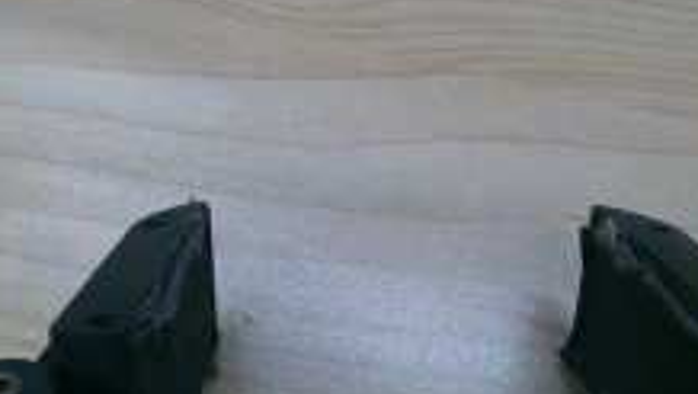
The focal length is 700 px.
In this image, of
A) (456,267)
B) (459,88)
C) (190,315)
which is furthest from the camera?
(459,88)

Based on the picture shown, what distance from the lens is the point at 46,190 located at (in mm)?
122

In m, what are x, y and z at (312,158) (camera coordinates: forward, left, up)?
(0.127, 0.007, 0.007)

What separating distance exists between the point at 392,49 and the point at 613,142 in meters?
0.046

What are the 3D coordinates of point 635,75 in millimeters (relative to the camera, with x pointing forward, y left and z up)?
(139, -56, 24)

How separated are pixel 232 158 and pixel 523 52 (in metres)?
0.062

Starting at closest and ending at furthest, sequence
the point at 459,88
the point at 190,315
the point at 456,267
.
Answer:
the point at 190,315, the point at 456,267, the point at 459,88

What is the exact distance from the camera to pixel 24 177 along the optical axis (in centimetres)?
12.3

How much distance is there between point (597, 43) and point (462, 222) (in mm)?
52

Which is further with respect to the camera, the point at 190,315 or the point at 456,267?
the point at 456,267

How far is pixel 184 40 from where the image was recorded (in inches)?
5.56

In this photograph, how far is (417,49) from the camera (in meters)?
0.141

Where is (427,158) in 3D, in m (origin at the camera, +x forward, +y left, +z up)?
(0.127, -0.014, 0.007)

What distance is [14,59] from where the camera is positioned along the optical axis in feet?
0.452

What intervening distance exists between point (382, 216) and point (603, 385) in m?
0.045

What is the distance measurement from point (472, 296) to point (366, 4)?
0.068 m

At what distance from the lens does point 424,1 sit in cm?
14.8

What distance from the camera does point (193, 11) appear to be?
145 millimetres

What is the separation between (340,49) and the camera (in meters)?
0.141

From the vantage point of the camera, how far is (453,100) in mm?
134

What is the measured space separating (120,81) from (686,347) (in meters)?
0.109

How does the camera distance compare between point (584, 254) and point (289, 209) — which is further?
point (289, 209)

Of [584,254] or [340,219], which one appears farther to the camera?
[340,219]
